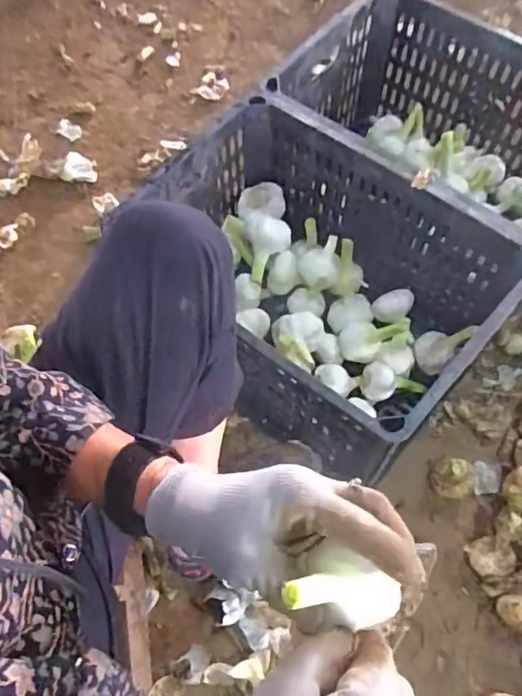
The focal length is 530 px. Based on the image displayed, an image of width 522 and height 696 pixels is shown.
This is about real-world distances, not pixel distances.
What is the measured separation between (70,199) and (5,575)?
31.83 inches

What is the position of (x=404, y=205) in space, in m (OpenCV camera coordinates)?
(0.174, -0.156, 0.730)

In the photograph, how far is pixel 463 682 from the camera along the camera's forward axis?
573 millimetres

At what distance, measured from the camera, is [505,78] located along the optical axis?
34.05 inches

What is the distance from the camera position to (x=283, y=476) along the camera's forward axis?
0.287 m

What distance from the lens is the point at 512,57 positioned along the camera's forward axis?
2.771 ft

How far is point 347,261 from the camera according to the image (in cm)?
80.1

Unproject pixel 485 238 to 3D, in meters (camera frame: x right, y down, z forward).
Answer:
(0.258, -0.107, 0.678)

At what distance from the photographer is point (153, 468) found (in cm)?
30.8

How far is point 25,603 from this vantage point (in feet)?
0.845

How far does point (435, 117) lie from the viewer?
3.145 ft

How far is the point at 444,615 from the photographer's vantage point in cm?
62.7

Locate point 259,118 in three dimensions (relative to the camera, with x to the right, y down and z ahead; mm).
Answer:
(-9, -274, 767)

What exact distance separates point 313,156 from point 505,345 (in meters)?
0.378

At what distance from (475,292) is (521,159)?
0.281m
